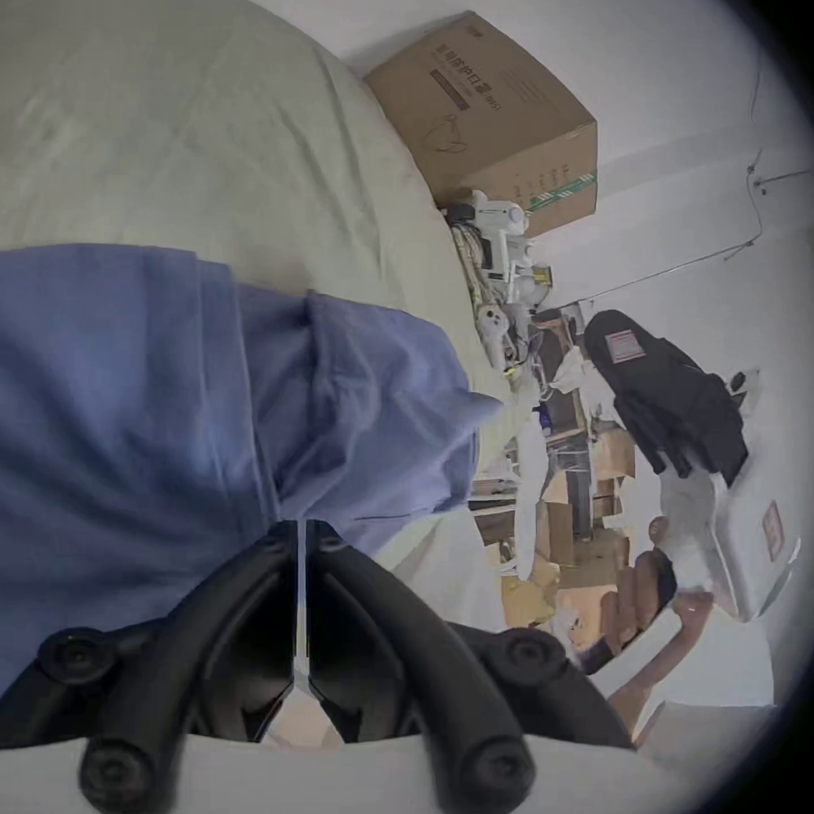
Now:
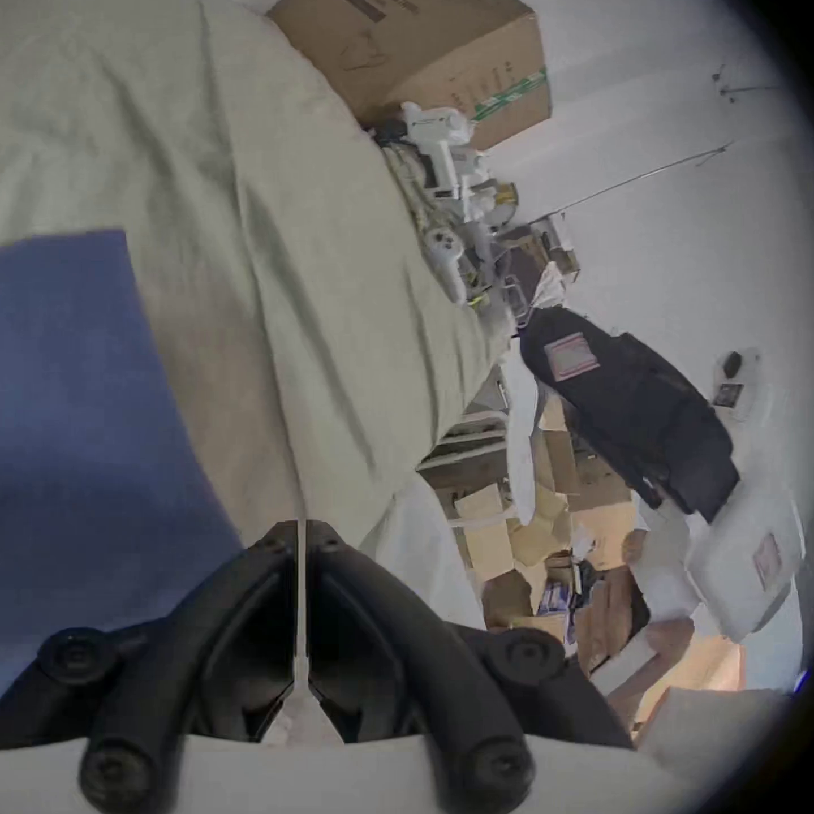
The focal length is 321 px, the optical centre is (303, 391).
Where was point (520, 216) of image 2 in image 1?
[551, 300]
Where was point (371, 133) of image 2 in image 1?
[444, 212]
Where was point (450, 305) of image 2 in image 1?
[491, 373]
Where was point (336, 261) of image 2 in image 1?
[428, 322]
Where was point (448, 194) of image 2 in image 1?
[499, 276]
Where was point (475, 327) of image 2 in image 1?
[507, 394]
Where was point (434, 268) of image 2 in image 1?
[483, 340]
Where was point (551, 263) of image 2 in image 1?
[575, 348]
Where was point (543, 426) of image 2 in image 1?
[547, 498]
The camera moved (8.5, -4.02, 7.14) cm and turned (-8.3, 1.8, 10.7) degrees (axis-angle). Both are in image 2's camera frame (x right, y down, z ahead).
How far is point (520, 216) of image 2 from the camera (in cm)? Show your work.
Match in image 1: (551, 300)
Lens distortion: too large to triangulate
Depth ≈ 202.6 cm
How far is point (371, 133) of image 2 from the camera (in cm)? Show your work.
Match in image 1: (444, 212)
Lens distortion: too large to triangulate
Depth ≈ 51.2 cm
